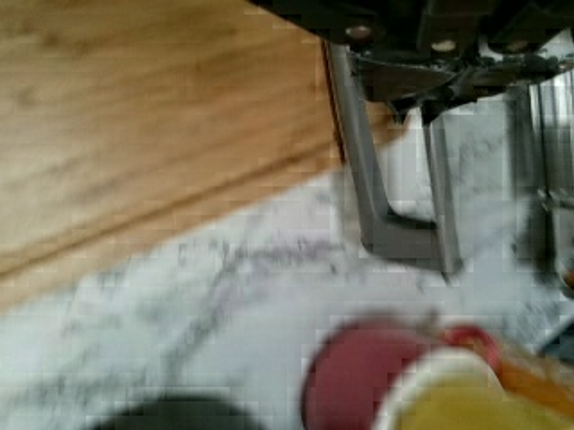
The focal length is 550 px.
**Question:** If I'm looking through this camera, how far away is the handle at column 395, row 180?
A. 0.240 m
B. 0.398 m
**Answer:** B

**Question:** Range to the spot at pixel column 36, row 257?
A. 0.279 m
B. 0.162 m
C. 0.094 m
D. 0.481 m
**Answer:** A

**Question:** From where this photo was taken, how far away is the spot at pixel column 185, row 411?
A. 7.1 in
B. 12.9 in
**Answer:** B

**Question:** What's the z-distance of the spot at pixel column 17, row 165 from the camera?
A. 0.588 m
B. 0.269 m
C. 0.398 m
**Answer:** B

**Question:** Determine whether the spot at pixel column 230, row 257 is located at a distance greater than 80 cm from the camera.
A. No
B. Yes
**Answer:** A

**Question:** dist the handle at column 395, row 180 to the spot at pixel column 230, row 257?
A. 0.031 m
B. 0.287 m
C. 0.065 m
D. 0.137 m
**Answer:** D

